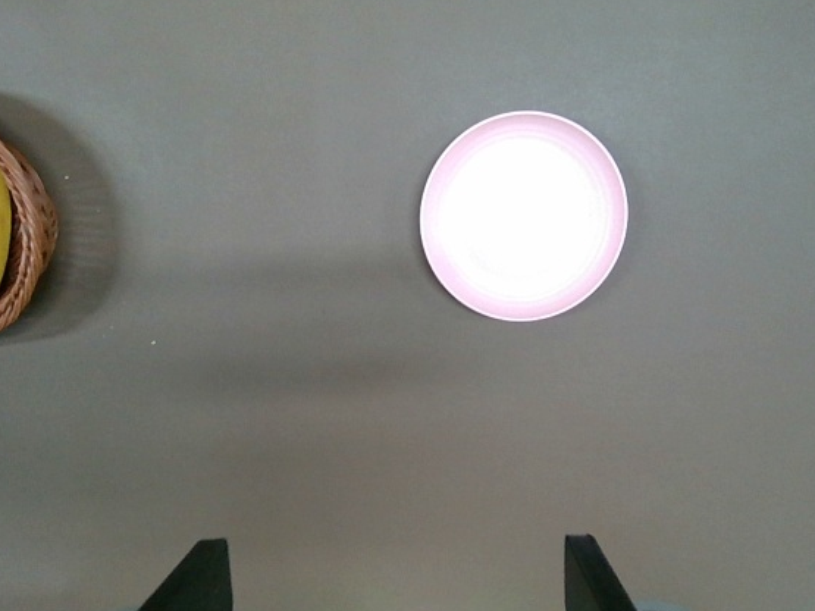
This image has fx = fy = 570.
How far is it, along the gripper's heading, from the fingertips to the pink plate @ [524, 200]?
40.9cm
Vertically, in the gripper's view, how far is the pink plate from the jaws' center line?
14.8cm up
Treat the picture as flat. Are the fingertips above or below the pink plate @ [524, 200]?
below
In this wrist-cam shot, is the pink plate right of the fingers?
yep
